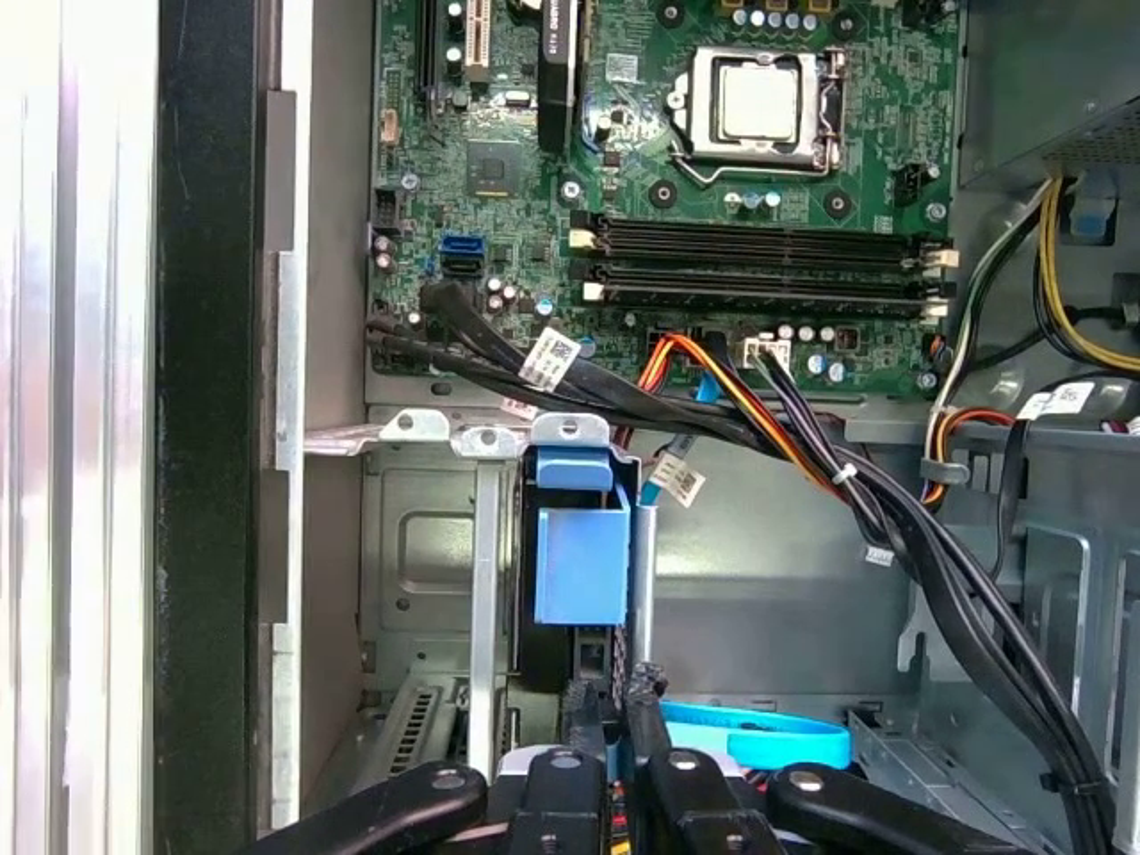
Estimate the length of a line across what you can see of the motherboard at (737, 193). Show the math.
Real size ≈ 24.6 cm
Edge pixels: (373, 185), (950, 199)
Size in the image = √((950 − 373)² + (199 − 185)²) = 577 px
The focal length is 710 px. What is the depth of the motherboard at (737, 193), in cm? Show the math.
Distance = focal length × real size / size in the image = 710 × 24.6 / 577 = 30.3 cm
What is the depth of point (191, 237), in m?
0.135
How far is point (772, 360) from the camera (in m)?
0.270
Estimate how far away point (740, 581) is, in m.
0.325
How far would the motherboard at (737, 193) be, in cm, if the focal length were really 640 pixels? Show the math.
Distance = focal length × real size / size in the image = 640 × 24.6 / 577 = 27.3 cm
